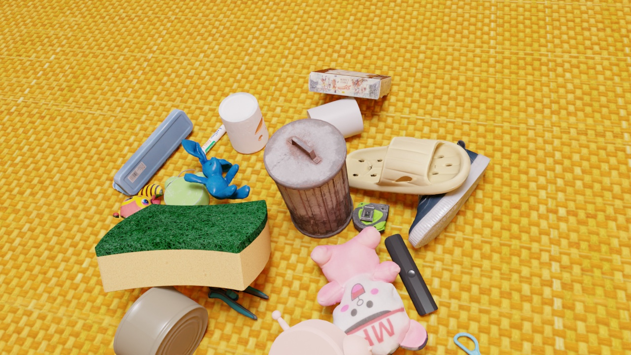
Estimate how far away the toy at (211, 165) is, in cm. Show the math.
Edge pixels: (182, 140), (247, 196)
True size across the line of sight: about 16.4 cm
Size in pixels = sqrt((247 - 182)^2 + (196 - 140)^2) = 86 px
Focal length: about 450 px
Distance = focal length * true size / size in pixels = 450 * 16.4 / 86 = 85.8 cm
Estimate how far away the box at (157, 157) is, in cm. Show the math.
Edge pixels: (187, 116), (119, 191)
True size across the line of sight: about 21.6 cm
Size in pixels = sqrt((187 - 119)^2 + (191 - 116)^2) = 101 px
Distance = focal length * true size / size in pixels = 450 * 21.6 / 101 = 96.2 cm
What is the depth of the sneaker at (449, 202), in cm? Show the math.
Edge pixels: (476, 152), (411, 245)
True size across the line of sight: about 20.1 cm
Size in pixels = sqrt((476 - 411)^2 + (245 - 152)^2) = 113 px
Distance = focal length * true size / size in pixels = 450 * 20.1 / 113 = 80.0 cm
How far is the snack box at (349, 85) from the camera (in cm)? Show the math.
Edge pixels: (309, 78), (390, 88)
True size across the line of sight: about 17.4 cm
Size in pixels = sqrt((390 - 309)^2 + (88 - 78)^2) = 82 px
Distance = focal length * true size / size in pixels = 450 * 17.4 / 82 = 95.5 cm
